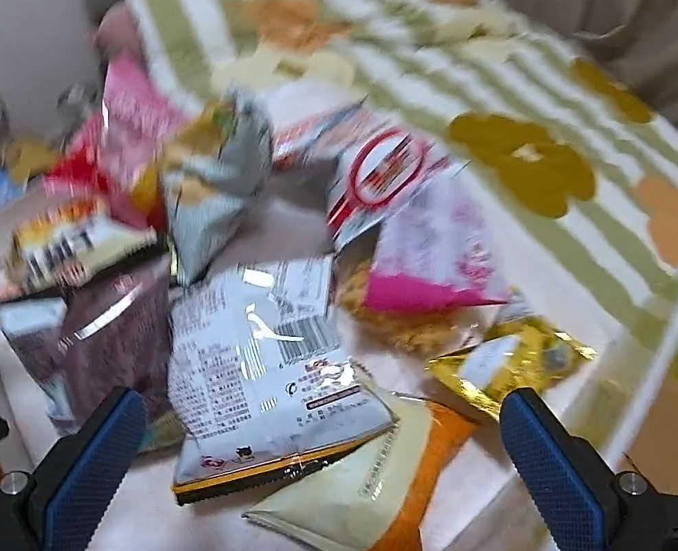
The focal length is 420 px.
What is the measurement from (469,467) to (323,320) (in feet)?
0.460

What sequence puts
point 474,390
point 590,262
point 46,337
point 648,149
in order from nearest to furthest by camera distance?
point 46,337 < point 474,390 < point 590,262 < point 648,149

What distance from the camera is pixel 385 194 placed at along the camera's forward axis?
27.3 cm

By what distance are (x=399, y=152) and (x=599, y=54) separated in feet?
4.076

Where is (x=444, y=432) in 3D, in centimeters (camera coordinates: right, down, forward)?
(5.7, 8.4, 21.2)

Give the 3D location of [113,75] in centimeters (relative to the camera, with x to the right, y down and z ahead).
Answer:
(-17.4, -15.6, 26.8)

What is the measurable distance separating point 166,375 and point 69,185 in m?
0.176

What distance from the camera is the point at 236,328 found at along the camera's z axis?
20.7 centimetres

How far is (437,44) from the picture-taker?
2.862ft

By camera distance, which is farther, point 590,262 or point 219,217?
point 590,262

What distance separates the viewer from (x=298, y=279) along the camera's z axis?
0.223 metres

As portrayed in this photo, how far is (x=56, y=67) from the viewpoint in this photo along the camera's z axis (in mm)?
996

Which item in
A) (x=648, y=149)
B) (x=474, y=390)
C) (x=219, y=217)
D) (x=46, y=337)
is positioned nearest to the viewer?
(x=46, y=337)

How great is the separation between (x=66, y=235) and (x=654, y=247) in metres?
0.873

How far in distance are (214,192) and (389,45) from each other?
77.7cm

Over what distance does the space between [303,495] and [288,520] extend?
0.072ft

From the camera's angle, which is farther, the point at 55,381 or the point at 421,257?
the point at 421,257

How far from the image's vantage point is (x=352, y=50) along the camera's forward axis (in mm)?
805

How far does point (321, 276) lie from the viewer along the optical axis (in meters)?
0.225

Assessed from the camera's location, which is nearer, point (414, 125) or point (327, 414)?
point (327, 414)

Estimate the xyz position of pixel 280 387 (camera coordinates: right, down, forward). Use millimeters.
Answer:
(-27, 53, 194)

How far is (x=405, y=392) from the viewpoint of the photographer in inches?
10.44

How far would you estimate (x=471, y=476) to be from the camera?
0.239 metres
